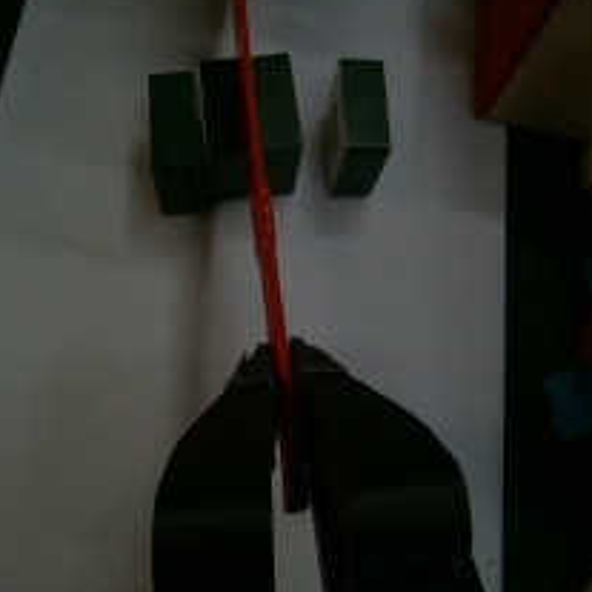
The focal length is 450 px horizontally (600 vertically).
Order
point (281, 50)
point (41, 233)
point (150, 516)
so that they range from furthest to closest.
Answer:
point (281, 50) → point (41, 233) → point (150, 516)

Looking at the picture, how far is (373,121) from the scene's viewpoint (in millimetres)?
208

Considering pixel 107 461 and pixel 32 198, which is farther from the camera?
pixel 32 198

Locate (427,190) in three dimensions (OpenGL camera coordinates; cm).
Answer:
(7.2, 4.3, -24.9)

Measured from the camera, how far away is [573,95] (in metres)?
0.24

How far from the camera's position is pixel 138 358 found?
20.9cm

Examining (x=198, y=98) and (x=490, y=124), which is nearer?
(x=198, y=98)

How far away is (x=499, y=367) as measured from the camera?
23.2 cm

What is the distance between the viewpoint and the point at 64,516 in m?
0.19

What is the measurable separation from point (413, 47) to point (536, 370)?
0.15 meters

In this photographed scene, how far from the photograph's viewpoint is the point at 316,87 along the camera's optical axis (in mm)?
254

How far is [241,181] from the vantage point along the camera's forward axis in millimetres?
217

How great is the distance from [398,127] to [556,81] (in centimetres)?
7.8

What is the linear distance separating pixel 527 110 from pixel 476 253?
6.7 centimetres

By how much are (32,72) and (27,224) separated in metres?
0.07

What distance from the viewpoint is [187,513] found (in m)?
0.07

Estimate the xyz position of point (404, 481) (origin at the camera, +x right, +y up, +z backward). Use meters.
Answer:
(0.018, -0.023, -0.074)

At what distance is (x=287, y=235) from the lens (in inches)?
9.15

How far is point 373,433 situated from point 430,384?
5.87 inches

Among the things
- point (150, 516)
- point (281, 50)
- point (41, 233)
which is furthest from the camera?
point (281, 50)

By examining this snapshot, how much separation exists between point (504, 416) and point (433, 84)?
0.473 ft

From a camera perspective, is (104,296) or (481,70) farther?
(481,70)

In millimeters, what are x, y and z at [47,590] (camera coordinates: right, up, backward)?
(-106, -94, -183)
